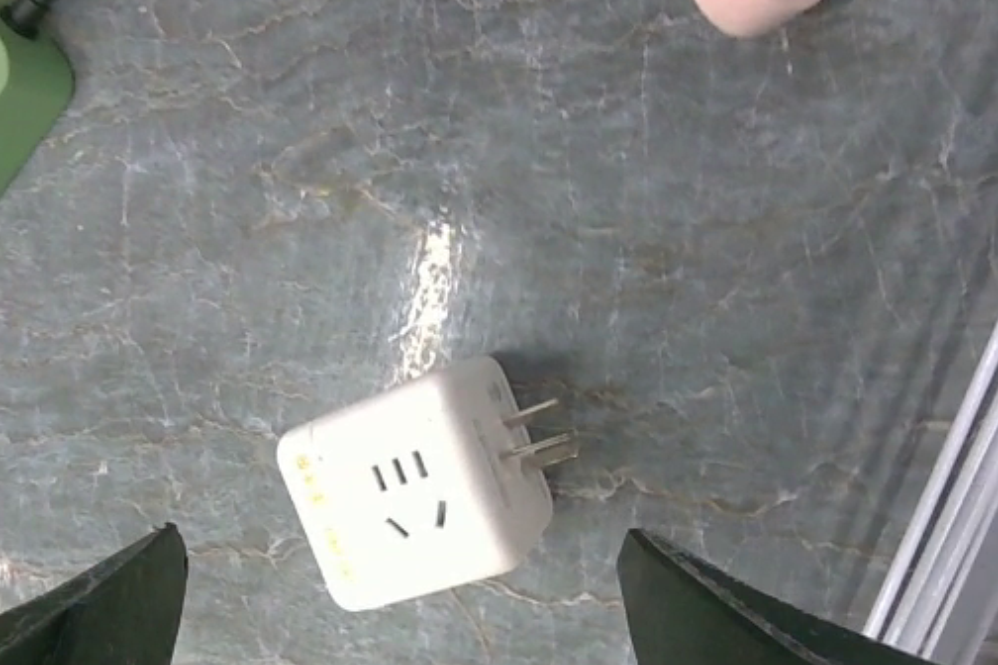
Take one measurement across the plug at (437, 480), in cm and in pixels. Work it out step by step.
True size ≈ 5.4 cm
Opposite edges: (401, 386), (476, 578)
Apparent size = √((476 − 401)² + (578 − 386)²) = 206 px
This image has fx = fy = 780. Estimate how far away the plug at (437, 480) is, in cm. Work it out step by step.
Distance from the camera = focal length × true size / apparent size = 780 × 5.4 / 206 = 20.4 cm
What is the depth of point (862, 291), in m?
0.21
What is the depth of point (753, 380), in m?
0.22
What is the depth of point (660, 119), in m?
0.22
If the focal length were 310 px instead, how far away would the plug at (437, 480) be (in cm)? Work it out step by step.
Distance from the camera = focal length × true size / apparent size = 310 × 5.4 / 206 = 8.1 cm
